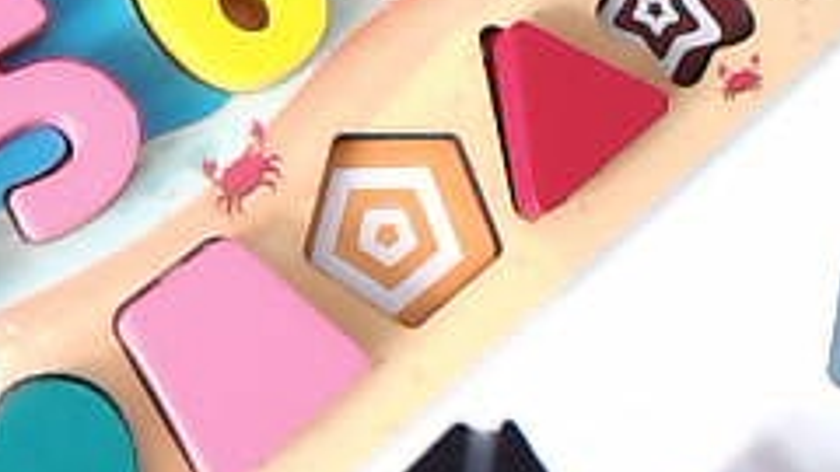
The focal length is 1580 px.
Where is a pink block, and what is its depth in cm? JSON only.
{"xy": [239, 361], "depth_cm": 27.9}
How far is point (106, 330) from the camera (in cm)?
27.6
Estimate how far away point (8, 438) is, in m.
0.26
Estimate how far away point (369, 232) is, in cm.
29.8
